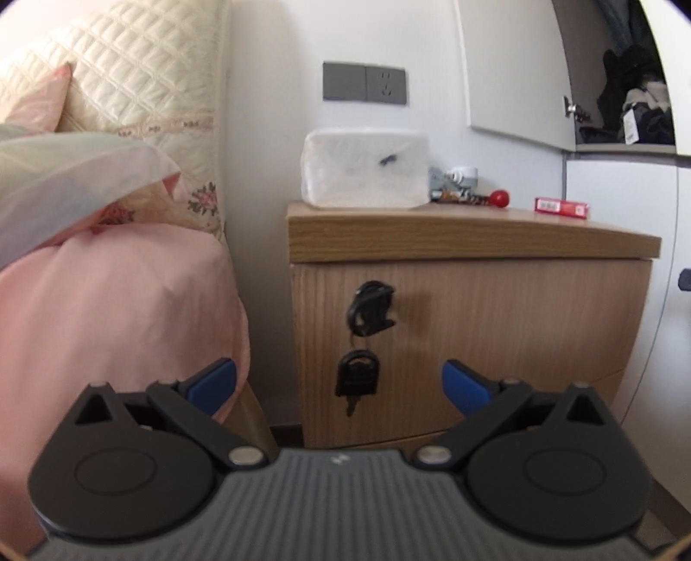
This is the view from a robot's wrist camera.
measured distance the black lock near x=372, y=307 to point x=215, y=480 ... 13.0 centimeters
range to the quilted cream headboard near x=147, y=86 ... 36.4 centimeters
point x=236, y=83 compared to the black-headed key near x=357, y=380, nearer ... the black-headed key near x=357, y=380
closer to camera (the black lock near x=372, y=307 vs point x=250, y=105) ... the black lock near x=372, y=307
